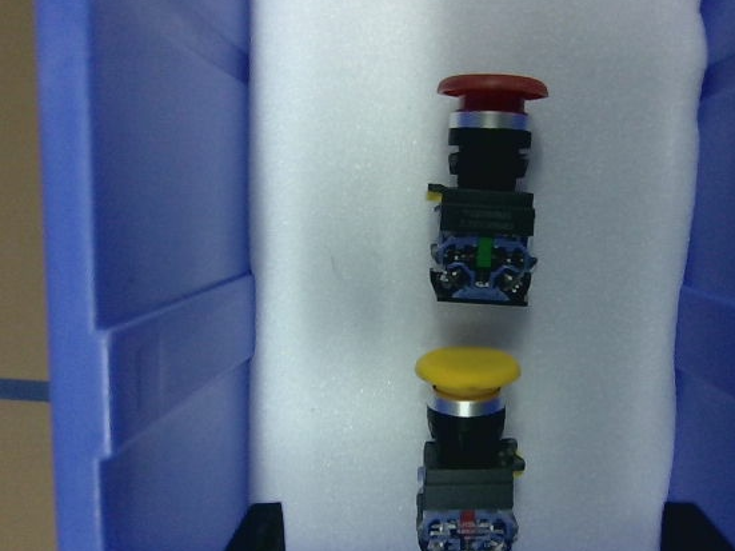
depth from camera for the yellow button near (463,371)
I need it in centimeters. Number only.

22.0

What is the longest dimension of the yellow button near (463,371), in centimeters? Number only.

3.7

